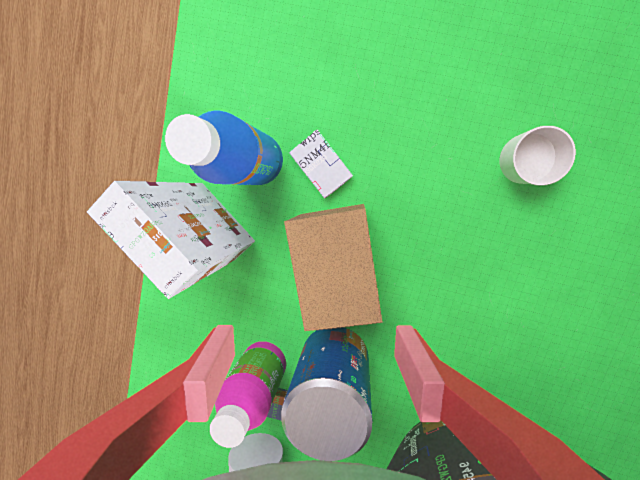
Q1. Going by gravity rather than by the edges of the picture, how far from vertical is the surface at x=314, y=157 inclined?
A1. 90°.

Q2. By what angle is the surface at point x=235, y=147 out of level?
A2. 64°.

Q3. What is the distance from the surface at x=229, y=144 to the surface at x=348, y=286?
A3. 0.143 metres.

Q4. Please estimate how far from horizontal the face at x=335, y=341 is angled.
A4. 90°.

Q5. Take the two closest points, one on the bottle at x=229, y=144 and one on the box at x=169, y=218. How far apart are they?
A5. 0.036 metres.

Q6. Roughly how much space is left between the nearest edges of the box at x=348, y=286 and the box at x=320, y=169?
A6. 0.012 metres.

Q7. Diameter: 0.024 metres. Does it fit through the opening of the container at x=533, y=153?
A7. Yes.

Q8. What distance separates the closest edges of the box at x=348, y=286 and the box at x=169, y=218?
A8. 0.055 metres.

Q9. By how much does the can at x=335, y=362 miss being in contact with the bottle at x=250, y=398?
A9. 0.020 metres.

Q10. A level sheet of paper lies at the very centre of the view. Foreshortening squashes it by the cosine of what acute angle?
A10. 11°.

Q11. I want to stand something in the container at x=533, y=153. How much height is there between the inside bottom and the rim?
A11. 0.025 metres.

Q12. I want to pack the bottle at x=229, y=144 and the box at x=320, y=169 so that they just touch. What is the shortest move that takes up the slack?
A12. 0.009 metres.

